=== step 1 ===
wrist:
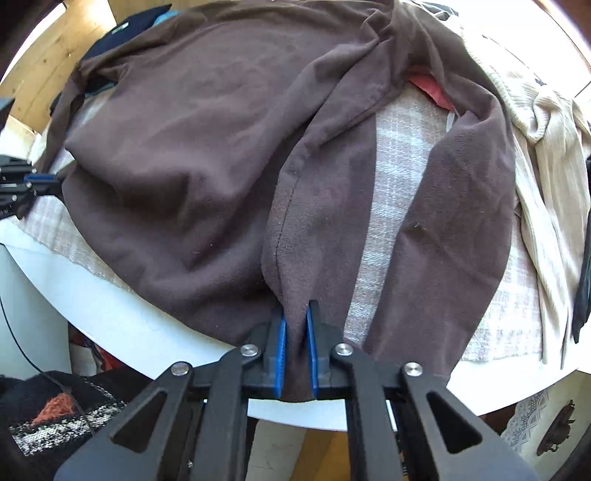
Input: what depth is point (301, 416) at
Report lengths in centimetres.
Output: 12.8 cm.
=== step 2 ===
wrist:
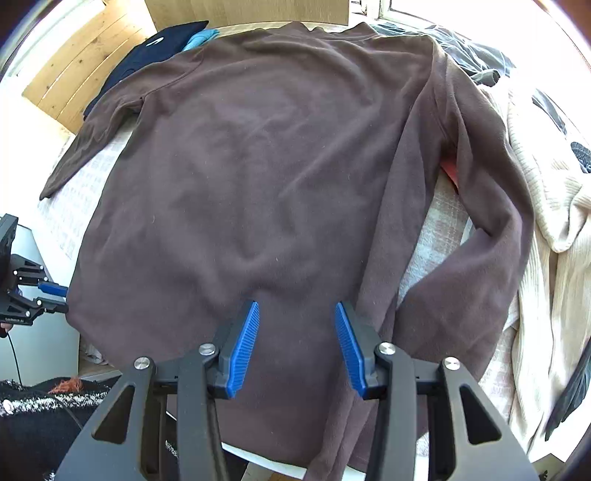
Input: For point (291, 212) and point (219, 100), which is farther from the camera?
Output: Point (219, 100).
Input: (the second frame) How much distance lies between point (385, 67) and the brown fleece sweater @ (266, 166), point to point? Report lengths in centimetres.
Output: 21.0 cm.
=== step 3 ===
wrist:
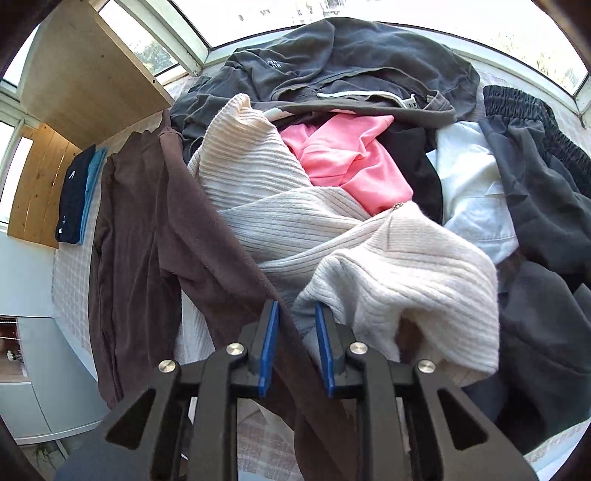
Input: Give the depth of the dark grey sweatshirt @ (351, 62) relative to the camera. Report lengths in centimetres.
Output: 20.8 cm.
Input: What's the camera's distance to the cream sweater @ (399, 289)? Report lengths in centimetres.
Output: 8.7 cm.
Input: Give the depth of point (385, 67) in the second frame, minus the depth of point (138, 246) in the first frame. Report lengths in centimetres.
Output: 7.0 cm.
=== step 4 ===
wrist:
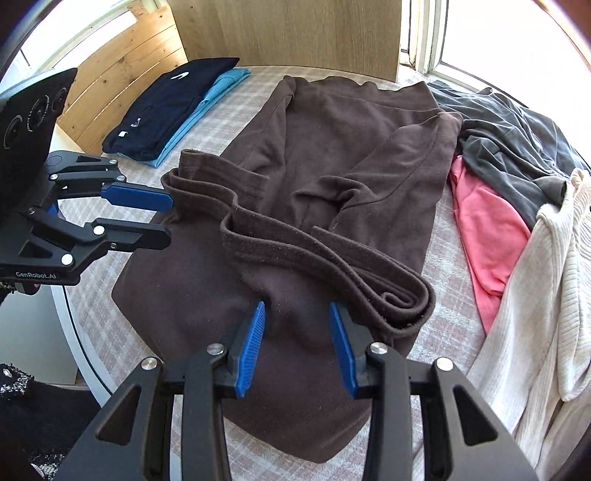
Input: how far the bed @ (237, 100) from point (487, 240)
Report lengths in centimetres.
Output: 40.0 cm.
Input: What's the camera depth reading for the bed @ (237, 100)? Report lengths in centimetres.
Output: 31.5 cm.
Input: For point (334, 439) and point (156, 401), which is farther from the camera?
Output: Point (334, 439).
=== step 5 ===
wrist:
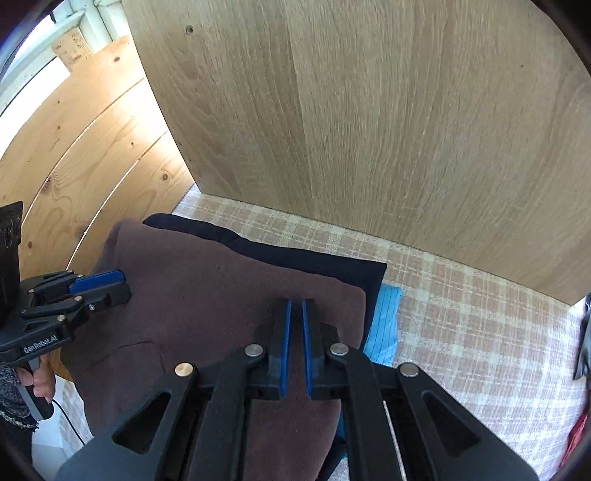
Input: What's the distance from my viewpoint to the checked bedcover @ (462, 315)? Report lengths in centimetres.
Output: 16.1 cm.
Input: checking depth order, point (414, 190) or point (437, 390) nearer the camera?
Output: Point (437, 390).
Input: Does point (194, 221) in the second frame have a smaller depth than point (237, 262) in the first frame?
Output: No.
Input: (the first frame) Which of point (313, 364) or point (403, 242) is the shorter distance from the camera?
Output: Point (313, 364).
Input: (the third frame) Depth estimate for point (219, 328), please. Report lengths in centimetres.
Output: 15.7 cm.
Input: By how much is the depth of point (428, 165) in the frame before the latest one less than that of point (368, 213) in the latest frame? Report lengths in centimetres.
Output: 3.7 cm.
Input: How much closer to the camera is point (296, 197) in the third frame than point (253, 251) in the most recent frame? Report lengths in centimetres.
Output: 4.4 cm.
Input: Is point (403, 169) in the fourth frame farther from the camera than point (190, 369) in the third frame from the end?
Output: Yes.
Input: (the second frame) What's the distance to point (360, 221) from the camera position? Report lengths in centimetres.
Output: 18.5 cm.
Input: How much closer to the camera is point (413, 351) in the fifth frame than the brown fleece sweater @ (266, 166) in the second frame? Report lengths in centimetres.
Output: 4.4 cm.
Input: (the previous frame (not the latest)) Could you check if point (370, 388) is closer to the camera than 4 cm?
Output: No.
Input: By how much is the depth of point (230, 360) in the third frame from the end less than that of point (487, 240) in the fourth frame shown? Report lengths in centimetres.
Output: 8.4 cm.
